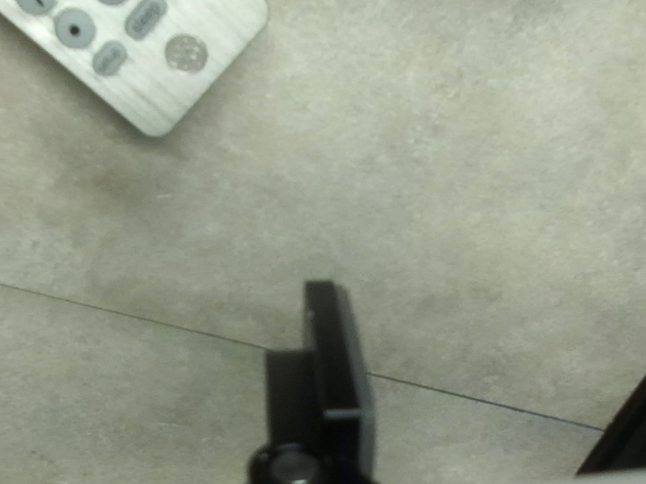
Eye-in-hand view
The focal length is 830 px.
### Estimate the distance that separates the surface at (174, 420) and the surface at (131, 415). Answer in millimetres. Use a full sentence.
Measured point to point, the surface at (174, 420) and the surface at (131, 415) are 16 millimeters apart.

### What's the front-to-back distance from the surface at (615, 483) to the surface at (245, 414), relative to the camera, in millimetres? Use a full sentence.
Subtracting the depth of the surface at (615, 483) from that of the surface at (245, 414) gives 224 millimeters.

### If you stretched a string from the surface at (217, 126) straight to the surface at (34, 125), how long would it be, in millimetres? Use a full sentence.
The estimated distance from the surface at (34, 125) to the surface at (217, 126) is 54 millimeters.

